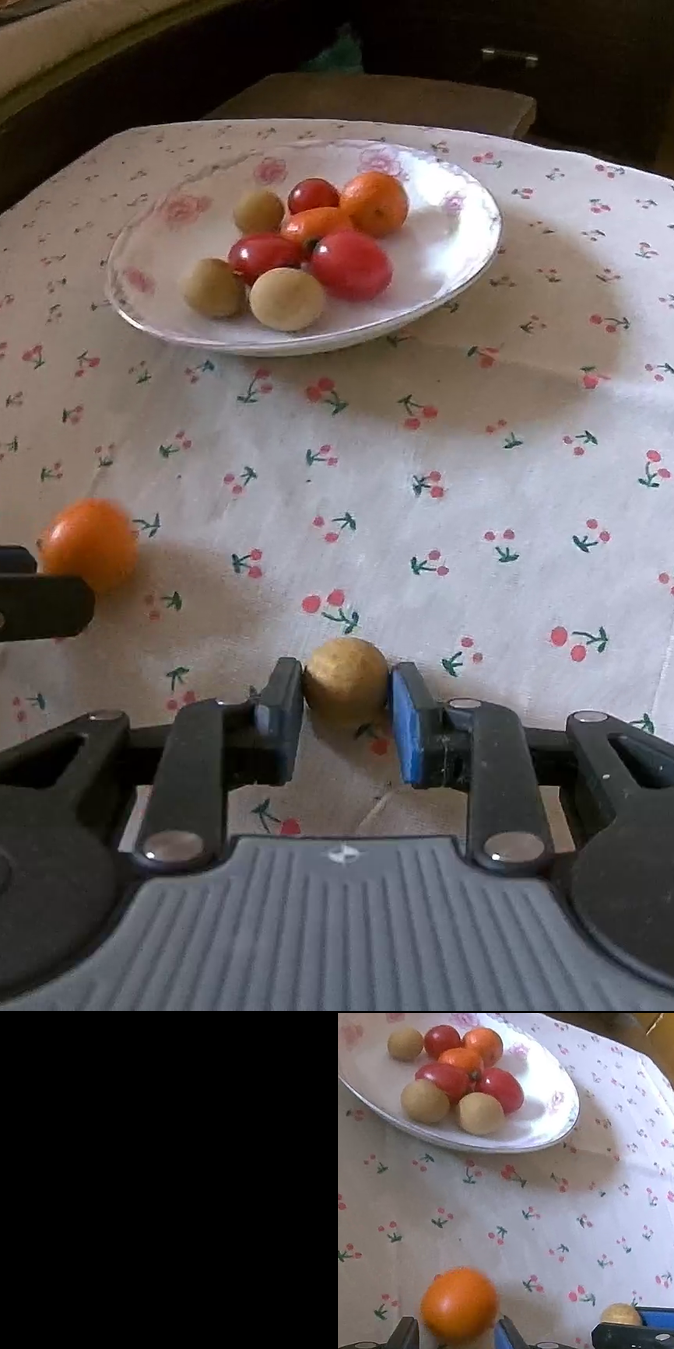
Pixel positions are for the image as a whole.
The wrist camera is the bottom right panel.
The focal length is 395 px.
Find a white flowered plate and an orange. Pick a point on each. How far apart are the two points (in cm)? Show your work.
White flowered plate: pixel (536, 1129), depth ≈ 26.5 cm
Orange: pixel (459, 1304), depth ≈ 15.9 cm
Difference across the image ≈ 11.6 cm
Depth difference = 26.5 − 15.9 = 10.6 cm
Distance = √(difference across the image² + depth difference²) = √(11.6² + 10.6²) = 15.7 cm
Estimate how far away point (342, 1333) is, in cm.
17.0
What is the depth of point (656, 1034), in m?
0.959
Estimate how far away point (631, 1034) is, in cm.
107.1
